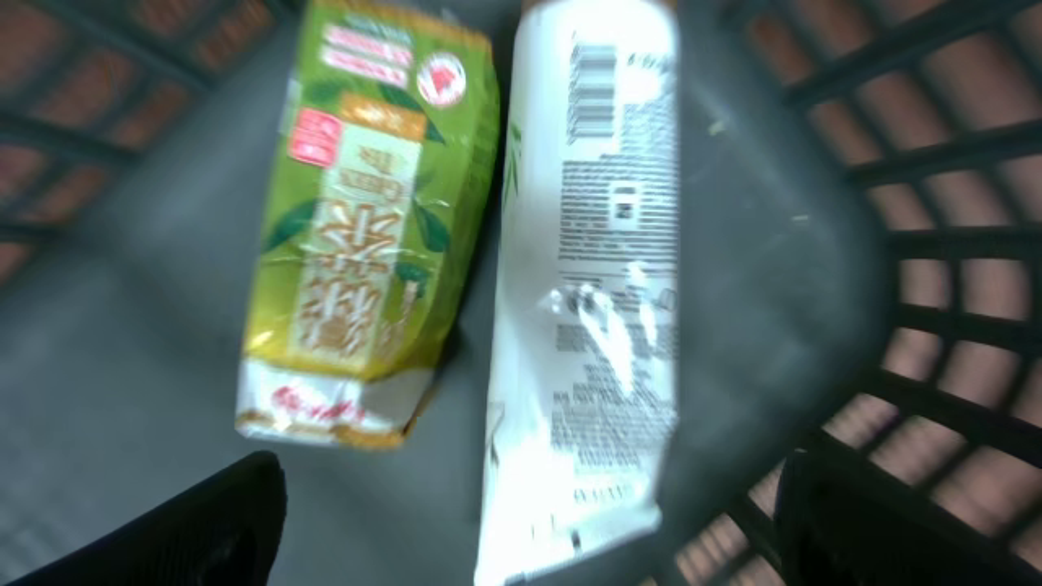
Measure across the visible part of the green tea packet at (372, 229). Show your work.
True size: about 6.2 cm
Opposite edges: (266, 210), (471, 248)
Apparent size = sqrt((471 - 266)^2 + (248 - 210)^2) = 208 px
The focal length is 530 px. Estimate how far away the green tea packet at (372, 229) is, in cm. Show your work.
Depth = focal length * true size / apparent size = 530 * 6.2 / 208 = 15.8 cm
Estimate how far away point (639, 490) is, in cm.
17.1
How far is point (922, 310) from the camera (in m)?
0.180
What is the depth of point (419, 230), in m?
0.158
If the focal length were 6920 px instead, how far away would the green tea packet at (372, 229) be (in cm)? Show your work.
Depth = focal length * true size / apparent size = 6920 * 6.2 / 208 = 206.3 cm
